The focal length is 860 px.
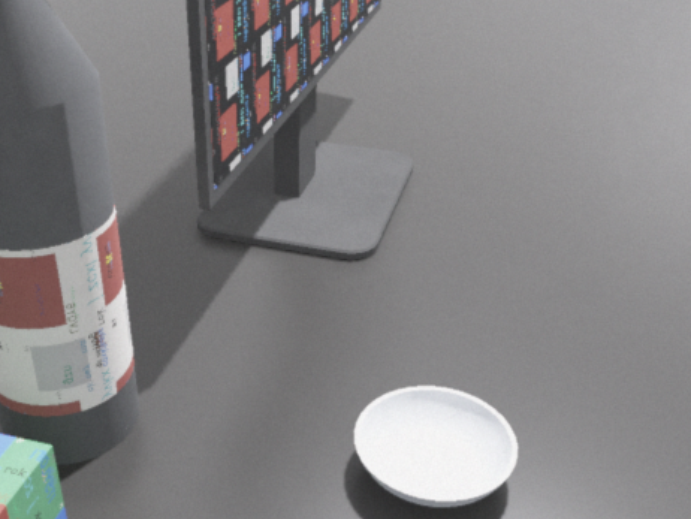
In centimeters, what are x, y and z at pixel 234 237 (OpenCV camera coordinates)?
(-10.0, -2.0, 76.6)

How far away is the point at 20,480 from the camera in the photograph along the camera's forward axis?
43.5cm

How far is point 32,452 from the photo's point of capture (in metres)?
0.452

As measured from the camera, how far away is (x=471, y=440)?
0.553 metres

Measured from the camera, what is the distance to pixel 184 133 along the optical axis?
0.971 metres

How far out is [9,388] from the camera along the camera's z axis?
503 millimetres

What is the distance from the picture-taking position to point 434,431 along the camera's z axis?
1.842 feet

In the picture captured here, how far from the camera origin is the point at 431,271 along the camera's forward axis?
2.425 feet

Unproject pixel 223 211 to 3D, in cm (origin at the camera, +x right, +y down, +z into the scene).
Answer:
(-11.3, -4.4, 79.7)

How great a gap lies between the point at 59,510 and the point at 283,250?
337 millimetres

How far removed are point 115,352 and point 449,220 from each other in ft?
1.292

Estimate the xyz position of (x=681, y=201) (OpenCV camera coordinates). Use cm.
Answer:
(33.7, -5.9, 86.9)

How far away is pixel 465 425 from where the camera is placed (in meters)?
0.559

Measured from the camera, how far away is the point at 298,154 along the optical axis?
802mm
